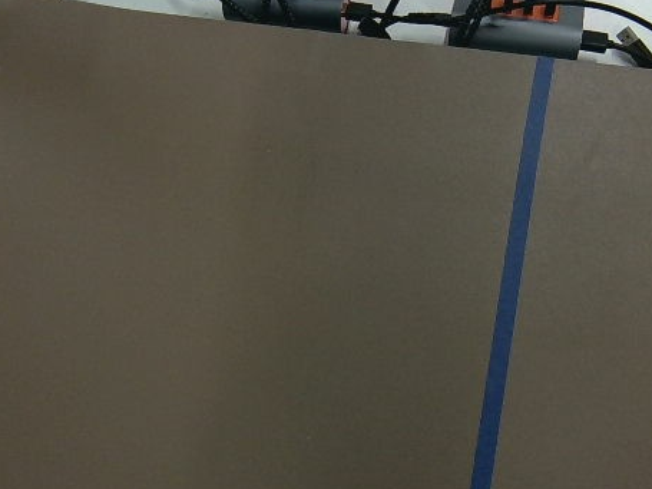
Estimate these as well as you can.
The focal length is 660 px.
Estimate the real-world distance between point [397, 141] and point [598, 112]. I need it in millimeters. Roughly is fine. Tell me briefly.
Around 117 mm.
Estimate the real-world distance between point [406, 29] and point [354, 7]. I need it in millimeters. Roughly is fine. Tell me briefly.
Around 44 mm.
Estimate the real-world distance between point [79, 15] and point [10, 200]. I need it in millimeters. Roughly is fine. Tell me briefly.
Around 127 mm.
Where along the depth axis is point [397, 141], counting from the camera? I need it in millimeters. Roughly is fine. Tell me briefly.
Around 384 mm.
